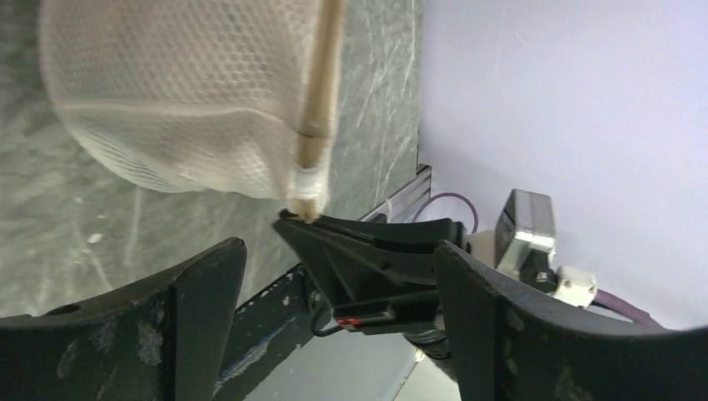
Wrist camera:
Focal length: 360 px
Question: What's nearer the camera in this picture, the spot at pixel (622, 258) or the spot at pixel (139, 266)?
Answer: the spot at pixel (139, 266)

Question: What's nearer the camera in this picture, the spot at pixel (412, 202) or the spot at pixel (219, 78)?
Answer: the spot at pixel (219, 78)

Question: Estimate the camera's range to the spot at pixel (636, 279).
Answer: 581 millimeters

Question: How far is it from the spot at pixel (622, 258) over to the spot at pixel (139, 266)?
Answer: 679 millimeters

Question: The spot at pixel (516, 156): more than 500 millimeters from the lens or not? Return a boolean.
Answer: true

